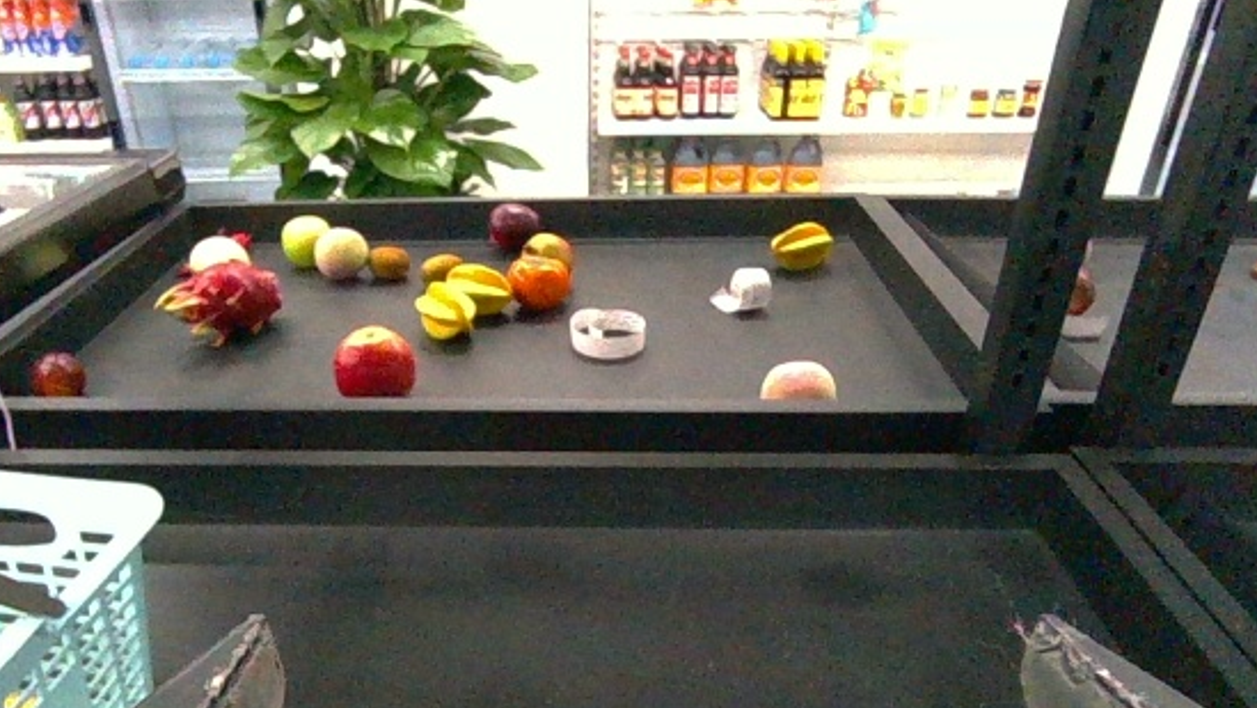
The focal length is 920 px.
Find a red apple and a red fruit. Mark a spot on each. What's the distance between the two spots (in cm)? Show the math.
Red apple: at (376, 356), depth ~ 100.7 cm
Red fruit: at (227, 299), depth ~ 115.0 cm
Gap across the image ~ 23.4 cm
Depth gap = 115.0 - 100.7 = 14.3 cm
Total distance = sqrt(gap across the image**2 + depth gap**2) = sqrt(23.4**2 + 14.3**2) = 27.4 cm
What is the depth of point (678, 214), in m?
1.468
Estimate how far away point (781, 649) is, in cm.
71.4
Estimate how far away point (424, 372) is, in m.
1.098
